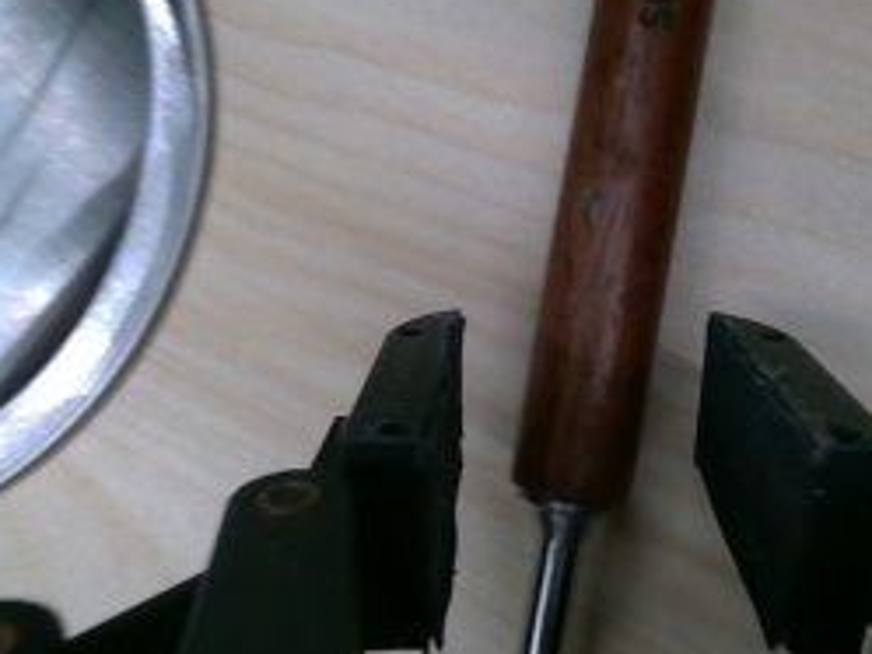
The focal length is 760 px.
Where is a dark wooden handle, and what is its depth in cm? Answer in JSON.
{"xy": [632, 159], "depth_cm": 10.7}
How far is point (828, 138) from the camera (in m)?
0.12
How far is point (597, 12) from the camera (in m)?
0.11
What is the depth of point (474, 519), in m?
0.12
